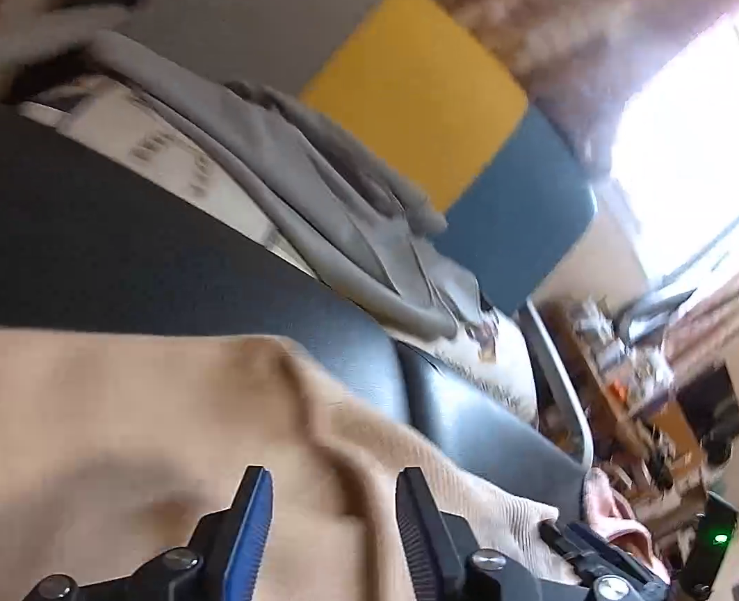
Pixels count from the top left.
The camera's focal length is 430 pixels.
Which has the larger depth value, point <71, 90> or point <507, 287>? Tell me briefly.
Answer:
Point <507, 287>.
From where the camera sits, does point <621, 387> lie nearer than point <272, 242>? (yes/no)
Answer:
No
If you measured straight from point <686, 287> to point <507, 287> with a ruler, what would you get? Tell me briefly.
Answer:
1065 millimetres
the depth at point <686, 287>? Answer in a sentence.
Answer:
The camera is 1442 millimetres from point <686, 287>.
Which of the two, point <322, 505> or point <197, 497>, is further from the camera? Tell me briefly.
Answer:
Probably point <322, 505>.
